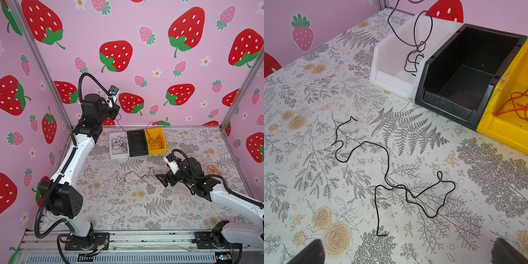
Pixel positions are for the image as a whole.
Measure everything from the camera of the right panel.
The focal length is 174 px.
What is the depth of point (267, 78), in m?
0.490
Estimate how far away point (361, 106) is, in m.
0.379
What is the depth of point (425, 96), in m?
0.311
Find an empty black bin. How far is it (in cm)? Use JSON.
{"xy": [447, 107], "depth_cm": 29.5}
